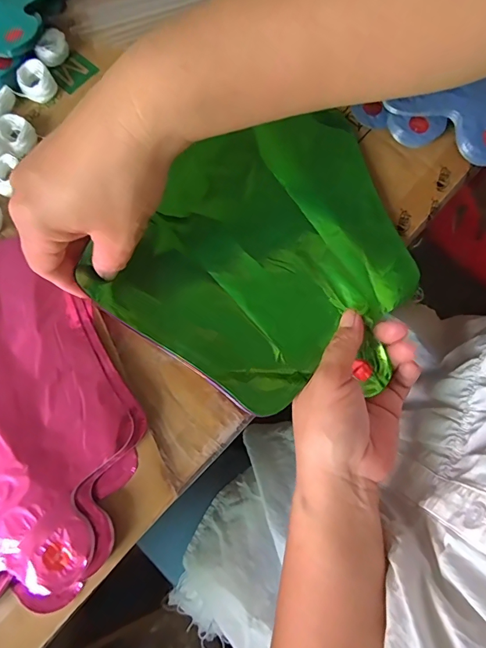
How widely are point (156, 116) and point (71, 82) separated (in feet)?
0.692

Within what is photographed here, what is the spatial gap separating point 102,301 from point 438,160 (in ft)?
0.920

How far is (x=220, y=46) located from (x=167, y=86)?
0.089 ft

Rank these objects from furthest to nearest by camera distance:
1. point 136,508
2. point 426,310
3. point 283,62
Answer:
point 426,310 > point 136,508 > point 283,62

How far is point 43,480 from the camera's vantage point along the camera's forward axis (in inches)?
9.63

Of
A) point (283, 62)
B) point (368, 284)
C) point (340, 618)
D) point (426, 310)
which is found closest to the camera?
point (283, 62)

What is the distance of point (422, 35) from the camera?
0.517 ft

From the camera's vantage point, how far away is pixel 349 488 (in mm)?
242

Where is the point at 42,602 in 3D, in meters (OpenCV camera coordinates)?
(-0.120, 0.167, 0.239)

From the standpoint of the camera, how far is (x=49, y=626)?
243 millimetres

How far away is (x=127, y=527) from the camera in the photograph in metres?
0.255

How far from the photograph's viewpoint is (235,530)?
0.418 meters

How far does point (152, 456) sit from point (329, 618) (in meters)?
0.139

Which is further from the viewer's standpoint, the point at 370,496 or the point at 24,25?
the point at 24,25

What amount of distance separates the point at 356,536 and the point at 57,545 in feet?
0.579

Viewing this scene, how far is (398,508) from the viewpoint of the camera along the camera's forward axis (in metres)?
0.290

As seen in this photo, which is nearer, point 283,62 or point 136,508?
point 283,62

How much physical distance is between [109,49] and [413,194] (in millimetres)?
279

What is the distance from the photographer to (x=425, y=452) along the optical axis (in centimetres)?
30.5

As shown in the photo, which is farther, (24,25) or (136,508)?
(24,25)

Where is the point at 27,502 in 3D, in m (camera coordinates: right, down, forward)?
(-0.130, 0.107, 0.239)

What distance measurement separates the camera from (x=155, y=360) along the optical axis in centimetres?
28.4

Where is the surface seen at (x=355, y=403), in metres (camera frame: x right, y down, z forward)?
(0.069, 0.049, 0.245)
